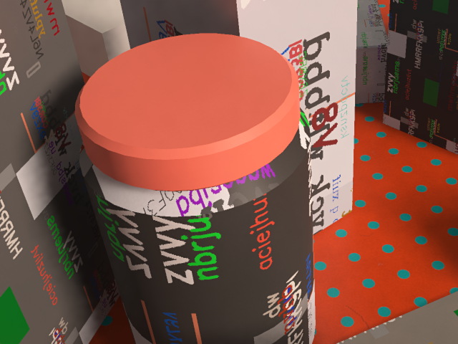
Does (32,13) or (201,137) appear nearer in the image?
(201,137)

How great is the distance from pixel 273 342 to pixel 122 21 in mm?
257

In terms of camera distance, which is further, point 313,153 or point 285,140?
point 313,153

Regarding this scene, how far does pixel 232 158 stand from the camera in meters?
0.178

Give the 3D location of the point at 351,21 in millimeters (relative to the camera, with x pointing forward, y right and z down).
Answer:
(257, 48, -59)

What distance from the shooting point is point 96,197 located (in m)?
0.198

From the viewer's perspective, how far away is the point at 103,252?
27.6 centimetres

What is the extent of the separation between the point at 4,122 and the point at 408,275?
182 millimetres

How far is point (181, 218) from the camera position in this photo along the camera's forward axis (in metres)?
0.184

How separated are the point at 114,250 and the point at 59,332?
6.5cm

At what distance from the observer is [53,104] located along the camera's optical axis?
22.8cm

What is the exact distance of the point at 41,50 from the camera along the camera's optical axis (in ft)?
0.712

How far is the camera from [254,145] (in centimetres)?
18.0

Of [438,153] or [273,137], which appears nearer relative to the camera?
[273,137]

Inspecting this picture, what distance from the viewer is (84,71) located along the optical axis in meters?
0.456

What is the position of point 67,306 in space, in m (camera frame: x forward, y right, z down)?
(0.257, -0.063, 0.053)

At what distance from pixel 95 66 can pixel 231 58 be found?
9.76 inches
